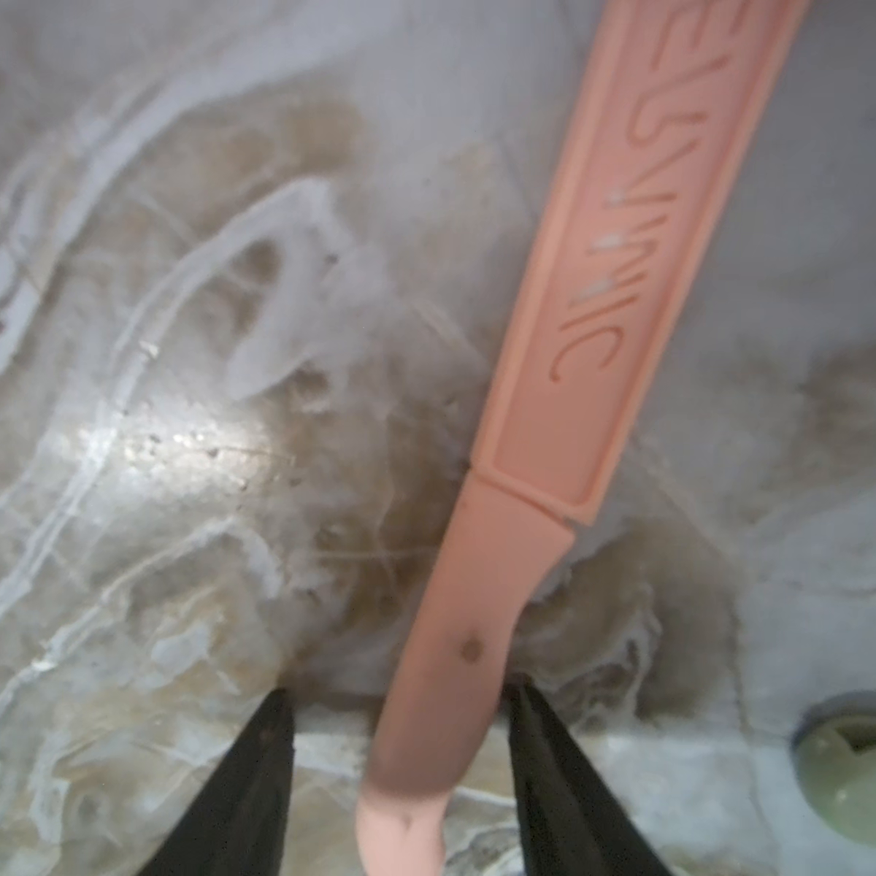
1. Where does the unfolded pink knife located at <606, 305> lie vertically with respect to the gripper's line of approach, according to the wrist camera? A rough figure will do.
Up: 3 inches.
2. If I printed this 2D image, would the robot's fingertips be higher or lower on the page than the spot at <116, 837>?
The robot's fingertips are higher in the 2D image.
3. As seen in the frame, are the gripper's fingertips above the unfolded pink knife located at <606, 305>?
No.
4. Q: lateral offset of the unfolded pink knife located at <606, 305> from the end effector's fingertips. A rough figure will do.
Right: 1 inch.
